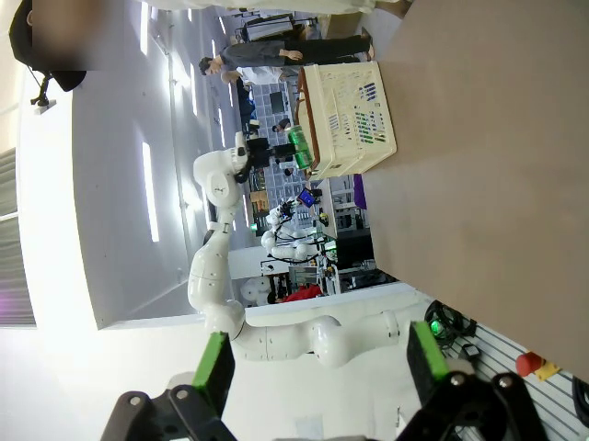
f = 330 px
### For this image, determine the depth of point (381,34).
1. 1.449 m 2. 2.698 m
2.

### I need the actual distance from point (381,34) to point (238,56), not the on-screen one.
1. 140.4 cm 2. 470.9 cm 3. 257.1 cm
1.

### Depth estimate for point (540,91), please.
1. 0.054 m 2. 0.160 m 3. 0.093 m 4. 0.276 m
4.

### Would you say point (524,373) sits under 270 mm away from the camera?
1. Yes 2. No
2.

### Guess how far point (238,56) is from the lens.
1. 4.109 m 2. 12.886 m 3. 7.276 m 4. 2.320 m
4.

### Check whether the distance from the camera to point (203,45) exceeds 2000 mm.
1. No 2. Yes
2.

